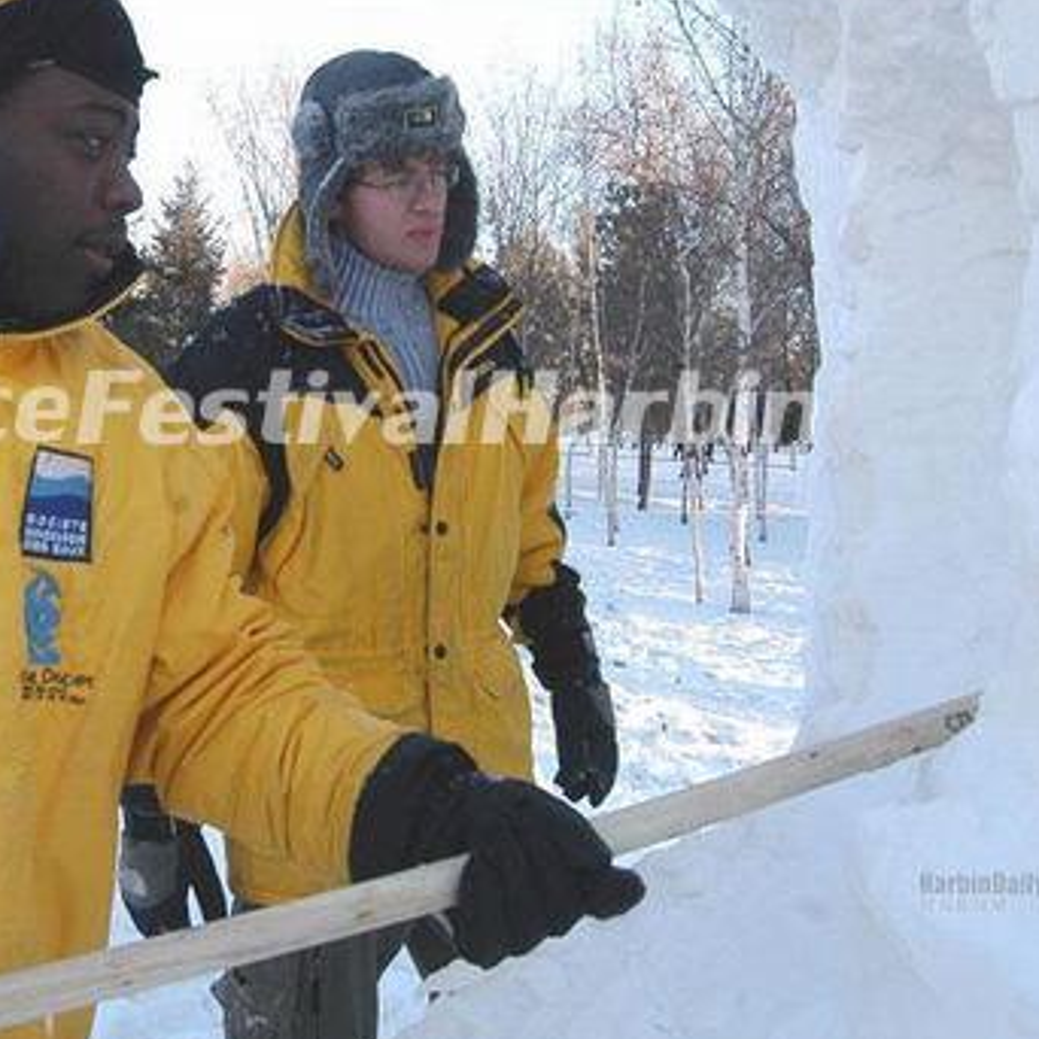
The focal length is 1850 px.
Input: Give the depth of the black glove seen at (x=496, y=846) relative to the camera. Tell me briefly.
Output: Maybe 1.44 metres.
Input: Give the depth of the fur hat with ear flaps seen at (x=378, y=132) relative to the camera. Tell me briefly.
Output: Maybe 2.13 metres.
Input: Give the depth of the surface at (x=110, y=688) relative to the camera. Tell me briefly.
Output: Maybe 1.50 metres.
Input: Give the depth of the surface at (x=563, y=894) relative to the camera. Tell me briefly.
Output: Maybe 1.44 metres.
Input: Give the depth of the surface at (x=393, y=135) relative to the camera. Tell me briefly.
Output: Maybe 2.14 metres.
